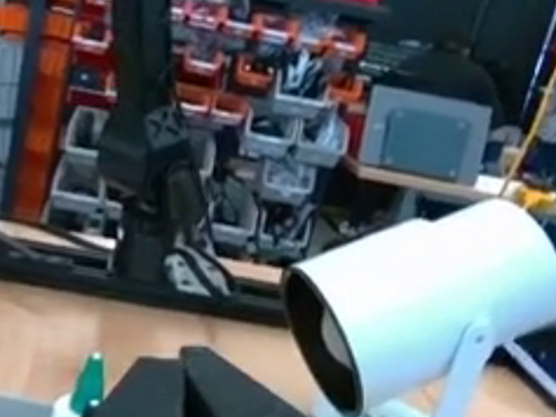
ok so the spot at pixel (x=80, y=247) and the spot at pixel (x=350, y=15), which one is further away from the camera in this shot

spot at pixel (x=350, y=15)

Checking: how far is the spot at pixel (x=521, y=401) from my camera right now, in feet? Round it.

2

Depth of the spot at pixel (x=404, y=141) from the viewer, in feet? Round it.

8

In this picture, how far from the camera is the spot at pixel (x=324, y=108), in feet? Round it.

7

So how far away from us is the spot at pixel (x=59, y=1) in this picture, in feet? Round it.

8

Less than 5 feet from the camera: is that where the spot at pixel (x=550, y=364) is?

Yep.

